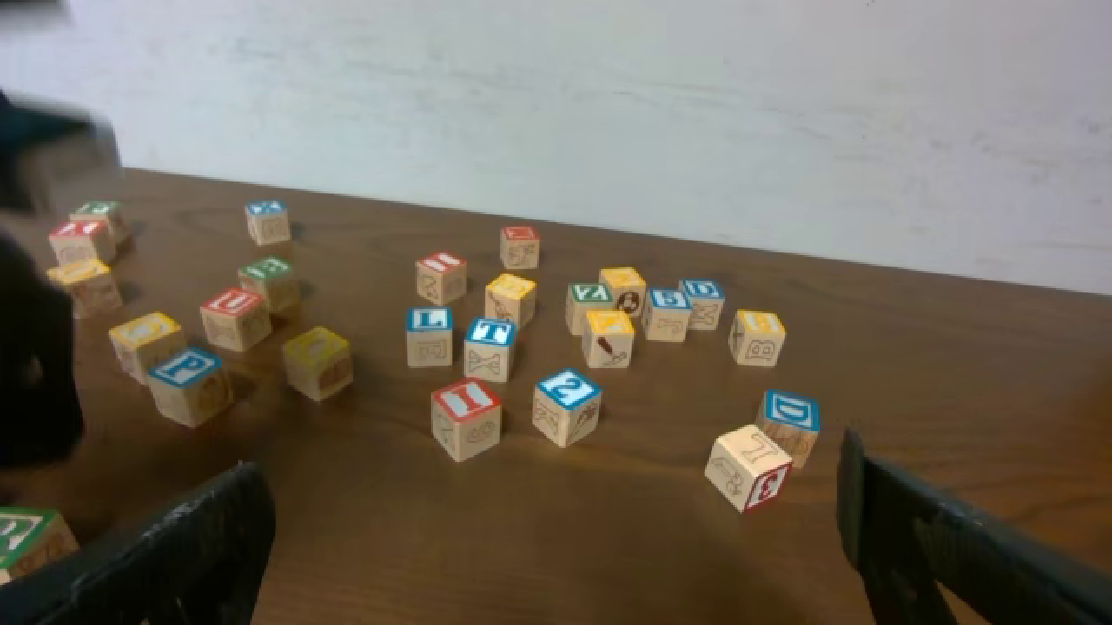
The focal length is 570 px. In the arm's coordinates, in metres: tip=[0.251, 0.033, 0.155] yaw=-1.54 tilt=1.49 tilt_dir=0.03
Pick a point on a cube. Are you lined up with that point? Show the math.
Cube: pixel (751, 462)
Spot straight below the gripper: below the picture
Error right in the picture ≈ 0.113 m
Error up in the picture ≈ 0.156 m
Picture right, in the arm's axes = (cos(yaw), sin(yaw)) = (cos(-1.54), sin(-1.54)) = (0.031, -1.000)
Picture up, in the arm's axes = (-sin(yaw), cos(yaw)) = (1.000, 0.031)
Move = error right × picture right + error up × picture up = 0.113 × (0.031, -1.000) + 0.156 × (1.000, 0.031) = (0.160, -0.108) m
Target = tip + move = (0.251, 0.033) + (0.160, -0.108) = (0.411, -0.075) m
Length of the move = √(0.160² + (-0.108)²) = 0.193 m
Lined up (within 0.02 m)? 0.193 ≥ 0.02, so no
